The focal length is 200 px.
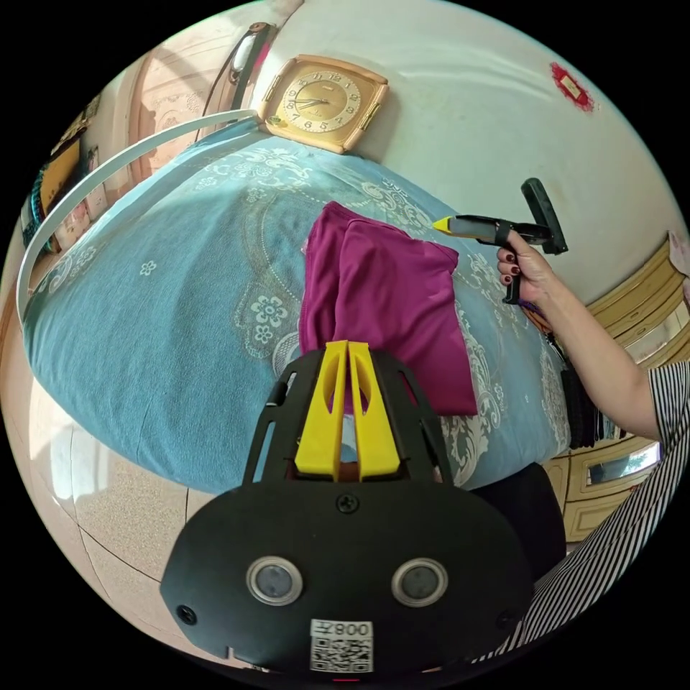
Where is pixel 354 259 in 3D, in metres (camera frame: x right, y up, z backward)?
(0.009, 0.144, -0.302)

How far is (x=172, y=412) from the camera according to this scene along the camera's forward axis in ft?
0.504

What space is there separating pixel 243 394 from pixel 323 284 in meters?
0.178

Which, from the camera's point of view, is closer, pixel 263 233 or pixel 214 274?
pixel 214 274

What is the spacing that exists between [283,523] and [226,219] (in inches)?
16.21

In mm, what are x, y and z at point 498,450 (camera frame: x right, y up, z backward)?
(319, -212, -327)

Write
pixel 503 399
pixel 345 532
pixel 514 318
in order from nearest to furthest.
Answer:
pixel 345 532, pixel 503 399, pixel 514 318

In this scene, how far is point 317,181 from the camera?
1.432ft

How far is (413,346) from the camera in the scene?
1.001 feet

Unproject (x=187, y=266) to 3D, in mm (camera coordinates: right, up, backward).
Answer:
(-226, 118, -214)

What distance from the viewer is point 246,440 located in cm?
17.9

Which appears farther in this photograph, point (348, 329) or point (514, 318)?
point (514, 318)

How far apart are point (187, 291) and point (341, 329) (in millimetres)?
209

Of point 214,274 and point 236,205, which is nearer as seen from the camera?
point 214,274

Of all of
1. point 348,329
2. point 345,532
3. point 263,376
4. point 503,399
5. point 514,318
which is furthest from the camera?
point 514,318

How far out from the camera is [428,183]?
2.449 ft

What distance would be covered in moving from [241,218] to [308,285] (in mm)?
198

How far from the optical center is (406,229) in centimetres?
50.4

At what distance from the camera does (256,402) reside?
0.200 m

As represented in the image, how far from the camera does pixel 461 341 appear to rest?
364 millimetres

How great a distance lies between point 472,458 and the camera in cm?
28.5

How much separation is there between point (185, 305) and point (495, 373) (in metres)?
0.617

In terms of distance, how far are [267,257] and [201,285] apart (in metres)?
0.110
